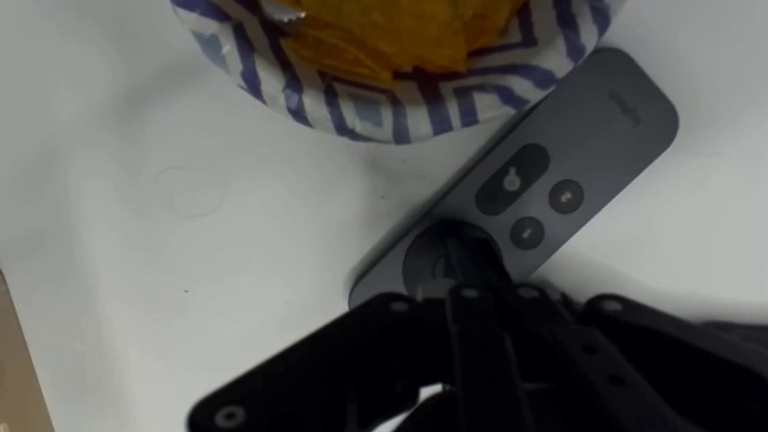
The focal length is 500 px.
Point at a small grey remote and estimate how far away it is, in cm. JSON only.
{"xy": [598, 129], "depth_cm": 18.6}
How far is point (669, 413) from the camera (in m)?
0.08
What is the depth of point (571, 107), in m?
0.18
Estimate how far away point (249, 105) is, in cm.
18.6
